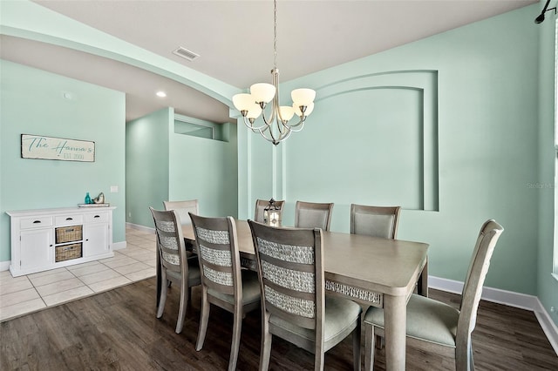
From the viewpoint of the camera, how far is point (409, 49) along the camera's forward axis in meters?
3.06

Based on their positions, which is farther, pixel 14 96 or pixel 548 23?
pixel 14 96

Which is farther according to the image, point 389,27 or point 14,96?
point 14,96

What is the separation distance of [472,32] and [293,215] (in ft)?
10.3

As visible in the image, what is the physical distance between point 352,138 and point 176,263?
2.75 metres

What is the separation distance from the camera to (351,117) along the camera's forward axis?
360 centimetres

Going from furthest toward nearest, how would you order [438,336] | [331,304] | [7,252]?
[7,252] → [331,304] → [438,336]

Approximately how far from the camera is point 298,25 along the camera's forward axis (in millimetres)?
2662

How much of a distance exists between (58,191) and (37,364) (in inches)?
125

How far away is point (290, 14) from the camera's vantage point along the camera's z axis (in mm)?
2479

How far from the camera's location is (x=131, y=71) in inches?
152

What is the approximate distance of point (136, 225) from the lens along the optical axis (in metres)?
6.53

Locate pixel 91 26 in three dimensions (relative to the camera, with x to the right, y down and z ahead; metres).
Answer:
(-2.00, -1.70, 2.69)

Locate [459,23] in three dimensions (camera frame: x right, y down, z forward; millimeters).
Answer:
(1942, -1744, 2713)

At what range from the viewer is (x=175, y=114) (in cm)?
618

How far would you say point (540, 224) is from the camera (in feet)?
7.72

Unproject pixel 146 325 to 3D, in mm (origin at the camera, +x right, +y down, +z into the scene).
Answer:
(-1157, 1226, 2203)

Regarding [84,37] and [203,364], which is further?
[84,37]

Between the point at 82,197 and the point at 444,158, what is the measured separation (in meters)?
5.44

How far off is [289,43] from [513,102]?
2.44 meters

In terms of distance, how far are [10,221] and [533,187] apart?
6.22 meters

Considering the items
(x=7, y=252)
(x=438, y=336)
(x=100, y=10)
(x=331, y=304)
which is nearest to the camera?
(x=438, y=336)

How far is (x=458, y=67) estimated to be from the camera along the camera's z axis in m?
2.77
